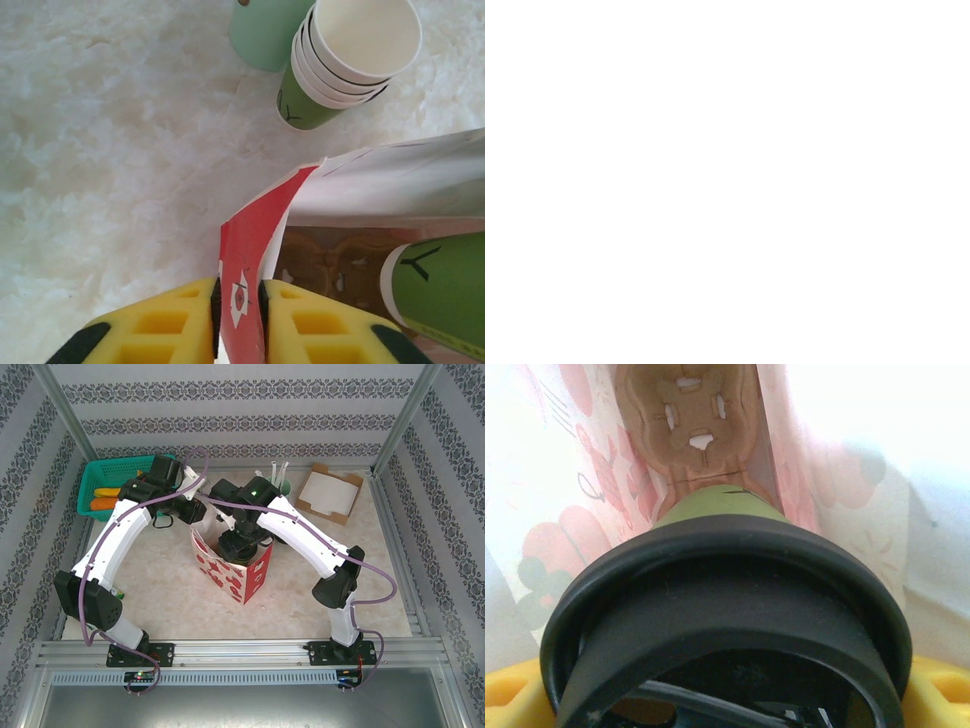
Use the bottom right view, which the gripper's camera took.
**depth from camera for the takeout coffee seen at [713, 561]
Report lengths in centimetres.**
around 6.2 cm

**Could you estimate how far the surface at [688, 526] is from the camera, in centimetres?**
around 6.1 cm

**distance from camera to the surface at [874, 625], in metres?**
around 0.069 m

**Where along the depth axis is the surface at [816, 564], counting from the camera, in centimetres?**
around 6.0 cm

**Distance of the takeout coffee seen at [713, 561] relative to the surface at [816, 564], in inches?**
around 0.8 in

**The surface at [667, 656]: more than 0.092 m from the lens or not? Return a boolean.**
false

